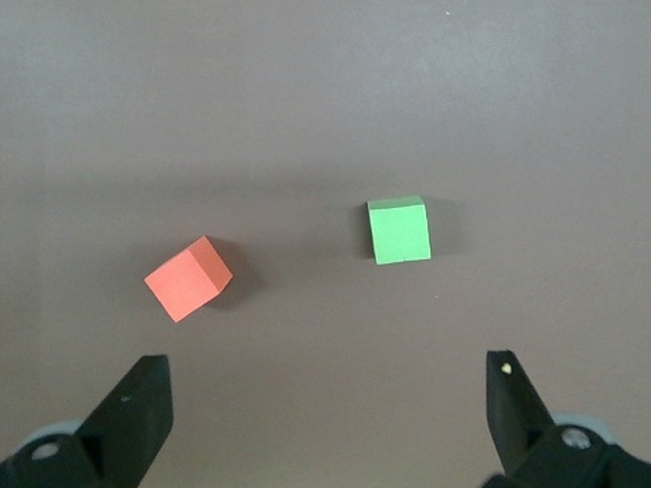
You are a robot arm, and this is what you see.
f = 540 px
<question>How far apart are the jaw tips and the green cube @ (x=400, y=237)? Answer in a sentence.</question>
<answer>Distance from the claw tips to the green cube @ (x=400, y=237) is estimated at 40.3 cm.</answer>
